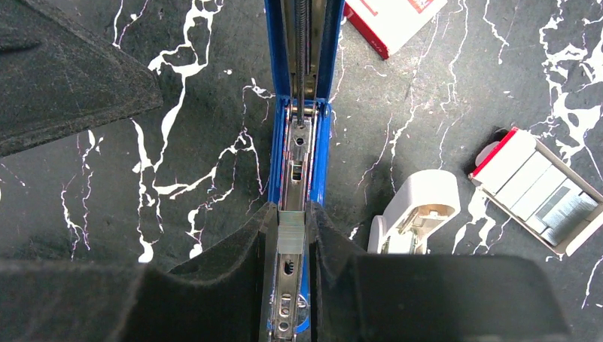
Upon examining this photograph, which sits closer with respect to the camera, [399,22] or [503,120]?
[399,22]

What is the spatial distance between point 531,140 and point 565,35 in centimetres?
6.2

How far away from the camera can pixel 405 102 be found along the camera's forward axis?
188 mm

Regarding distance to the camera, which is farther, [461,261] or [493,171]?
[493,171]

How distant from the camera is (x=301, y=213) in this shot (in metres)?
0.157

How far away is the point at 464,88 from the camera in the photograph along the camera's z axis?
18.4 cm

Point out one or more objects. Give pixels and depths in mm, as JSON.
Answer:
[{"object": "red-and-white box", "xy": [394, 10], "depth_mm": 163}, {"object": "staples", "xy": [292, 234], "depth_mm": 159}, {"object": "spring rod", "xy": [301, 48], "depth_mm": 105}, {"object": "stapler", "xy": [322, 160], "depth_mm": 186}]

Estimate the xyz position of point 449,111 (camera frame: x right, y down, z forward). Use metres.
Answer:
(0.086, -0.034, 0.188)

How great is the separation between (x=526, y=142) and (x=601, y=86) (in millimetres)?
59

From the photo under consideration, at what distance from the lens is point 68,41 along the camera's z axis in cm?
8.6

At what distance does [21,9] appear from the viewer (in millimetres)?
79

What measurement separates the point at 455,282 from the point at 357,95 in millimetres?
166

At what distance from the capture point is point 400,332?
29 millimetres

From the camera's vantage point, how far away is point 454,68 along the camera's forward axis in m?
0.183

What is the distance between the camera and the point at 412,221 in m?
0.166

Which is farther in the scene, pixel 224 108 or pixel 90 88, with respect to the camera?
pixel 224 108

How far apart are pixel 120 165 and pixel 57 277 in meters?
0.193

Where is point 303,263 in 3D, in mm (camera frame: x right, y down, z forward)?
(1, 49, 173)
